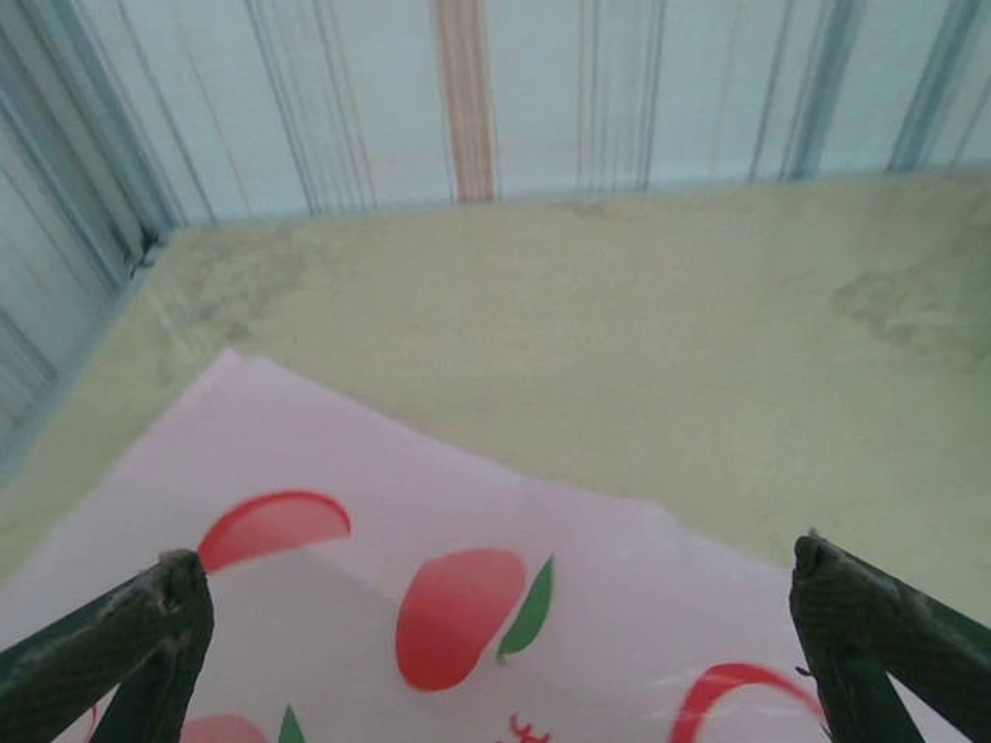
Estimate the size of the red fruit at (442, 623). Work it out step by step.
Physical size ≈ 6.0 cm
Endpoints: (406, 678), (493, 548)
Size in the image = √((493 - 406)² + (678 - 548)²) = 156 px
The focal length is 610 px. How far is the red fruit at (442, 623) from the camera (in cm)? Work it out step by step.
Depth = focal length · physical size / size in the image = 610 · 6.0 / 156 = 23.5 cm
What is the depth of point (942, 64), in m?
0.435
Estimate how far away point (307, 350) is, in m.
0.361
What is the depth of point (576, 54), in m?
0.431
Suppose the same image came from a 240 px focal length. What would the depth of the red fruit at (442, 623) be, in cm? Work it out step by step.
Depth = focal length · physical size / size in the image = 240 · 6.0 / 156 = 9.2 cm
